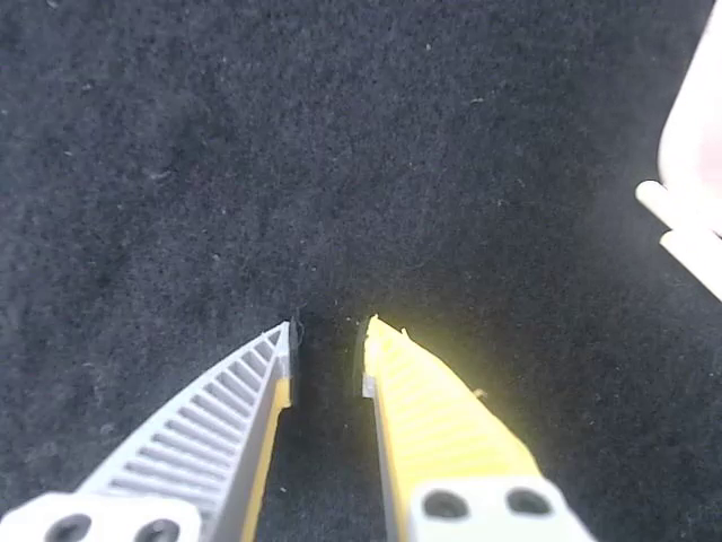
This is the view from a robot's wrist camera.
The 3D distance between point (690, 422) and point (475, 428) comes to 9 centimeters.
The scene depth at point (475, 428) is 9 centimeters.
Straight-line distance, point (614, 379) to point (168, 378): 11 centimeters.
From the lens, point (690, 422) is about 14 centimeters away.
In camera coordinates, point (168, 378) has a depth of 12 centimeters.
The actual distance between point (486, 44) and point (533, 370) is close to 8 centimeters.
